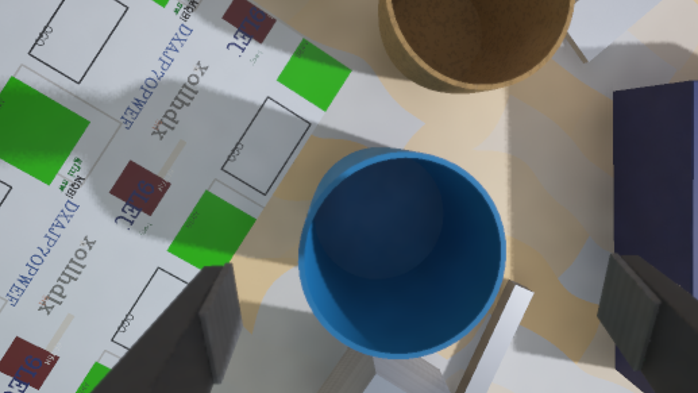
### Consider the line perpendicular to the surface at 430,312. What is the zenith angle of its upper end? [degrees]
89

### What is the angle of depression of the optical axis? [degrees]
81

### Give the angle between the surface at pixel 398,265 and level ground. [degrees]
1

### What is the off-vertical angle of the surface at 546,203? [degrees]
90

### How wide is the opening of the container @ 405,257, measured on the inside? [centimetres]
5.5

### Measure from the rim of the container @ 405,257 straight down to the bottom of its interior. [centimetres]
5.9

